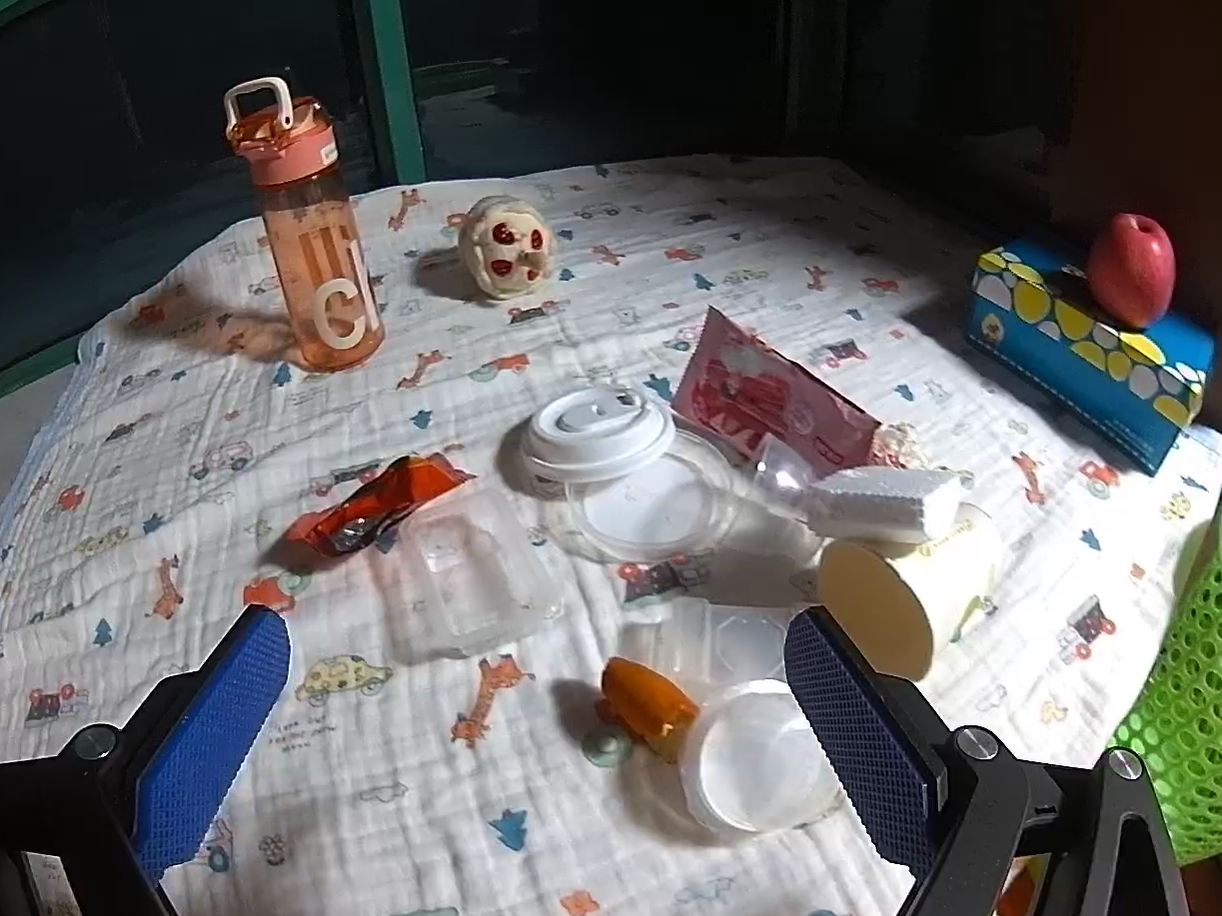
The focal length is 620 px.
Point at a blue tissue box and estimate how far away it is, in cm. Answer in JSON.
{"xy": [1051, 308], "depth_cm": 34.1}
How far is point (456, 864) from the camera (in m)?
0.206
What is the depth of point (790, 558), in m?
0.308
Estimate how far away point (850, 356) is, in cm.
43.8
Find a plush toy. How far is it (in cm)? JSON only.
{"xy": [508, 245], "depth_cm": 49.5}
